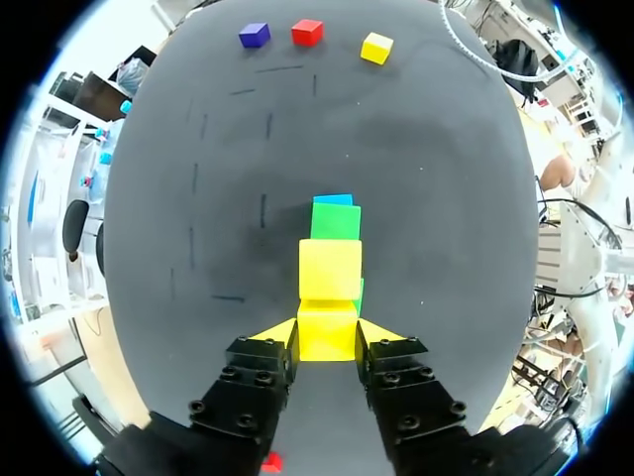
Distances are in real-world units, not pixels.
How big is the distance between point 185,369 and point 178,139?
0.969 ft

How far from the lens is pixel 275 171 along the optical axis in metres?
0.19

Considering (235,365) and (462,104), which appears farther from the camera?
(462,104)

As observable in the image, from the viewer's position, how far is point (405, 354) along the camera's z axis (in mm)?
73

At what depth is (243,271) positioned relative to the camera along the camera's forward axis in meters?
0.19

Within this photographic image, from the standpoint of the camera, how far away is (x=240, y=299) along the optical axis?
0.624 ft

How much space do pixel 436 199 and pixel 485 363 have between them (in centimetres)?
24.6

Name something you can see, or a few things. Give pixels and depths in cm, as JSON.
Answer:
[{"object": "green cubes", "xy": [337, 221], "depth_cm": 13.1}, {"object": "yellow cube", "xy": [327, 323], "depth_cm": 10.6}]

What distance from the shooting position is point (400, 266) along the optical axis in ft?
0.62

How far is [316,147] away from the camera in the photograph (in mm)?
187

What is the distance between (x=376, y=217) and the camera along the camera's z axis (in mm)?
189

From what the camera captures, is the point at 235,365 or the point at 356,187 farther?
the point at 356,187

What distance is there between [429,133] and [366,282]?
175 mm

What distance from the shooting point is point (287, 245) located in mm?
189

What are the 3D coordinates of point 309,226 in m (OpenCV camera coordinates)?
(-0.016, -0.015, 0.190)

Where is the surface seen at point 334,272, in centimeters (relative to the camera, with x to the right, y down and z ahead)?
(0.3, 1.4, 9.5)

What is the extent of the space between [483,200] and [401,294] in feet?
0.49
